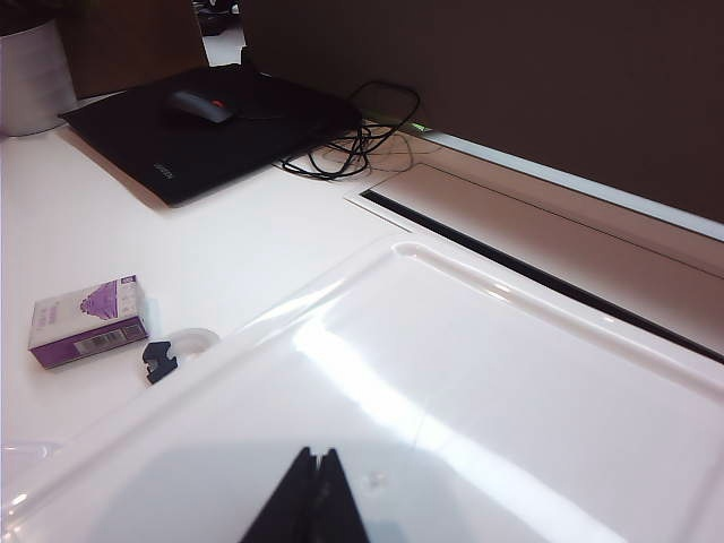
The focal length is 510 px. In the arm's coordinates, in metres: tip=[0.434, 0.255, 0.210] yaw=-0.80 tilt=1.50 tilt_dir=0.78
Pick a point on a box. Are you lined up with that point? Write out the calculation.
Box: at (96, 319)
Spot straight below the gripper: below the image
Offset right in the image ~ -0.195 m
Offset up in the image ~ 0.215 m
Image right, in the arm's axes = (cos(yaw), sin(yaw)) = (cos(-0.80), sin(-0.80)) = (0.697, -0.717)
Image up, in the arm's axes = (-sin(yaw), cos(yaw)) = (0.717, 0.697)
Move = offset right * image right + offset up * image up = -0.195 * (0.697, -0.717) + 0.215 * (0.717, 0.697) = (0.018, 0.290) m
Goal = tip + move = (0.434, 0.255) + (0.018, 0.290) = (0.452, 0.545) m
Distance to move = sqrt(0.018**2 + 0.290**2) = 0.291 m
Lined up (within 0.02 m)? 0.291 >= 0.02, so no
